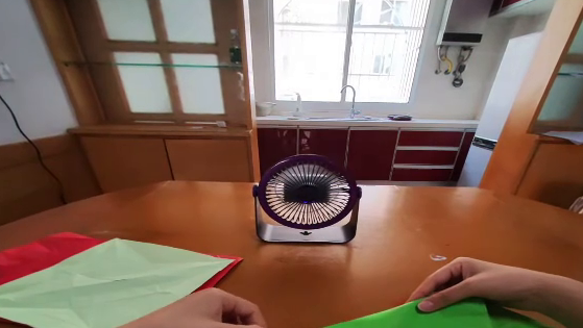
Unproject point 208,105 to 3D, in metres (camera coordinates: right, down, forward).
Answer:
(-0.472, -0.413, 2.207)

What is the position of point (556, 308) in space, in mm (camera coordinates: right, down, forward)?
(234, 160, 245)

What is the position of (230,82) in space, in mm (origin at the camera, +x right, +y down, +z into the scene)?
(-303, -514, 1992)

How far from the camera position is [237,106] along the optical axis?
2012mm

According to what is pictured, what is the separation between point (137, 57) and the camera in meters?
2.030

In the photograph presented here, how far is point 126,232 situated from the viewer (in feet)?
1.870

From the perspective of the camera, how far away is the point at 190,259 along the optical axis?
45.0 centimetres

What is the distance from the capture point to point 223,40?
1.904 m

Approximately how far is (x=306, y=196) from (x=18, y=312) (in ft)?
1.305

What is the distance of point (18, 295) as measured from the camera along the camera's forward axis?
35.7 cm

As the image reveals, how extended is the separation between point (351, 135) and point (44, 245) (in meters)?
2.826

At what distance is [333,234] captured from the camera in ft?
1.736

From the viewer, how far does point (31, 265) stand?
430 millimetres

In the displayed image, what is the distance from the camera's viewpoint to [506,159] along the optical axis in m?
1.918

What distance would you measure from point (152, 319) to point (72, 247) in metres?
0.364
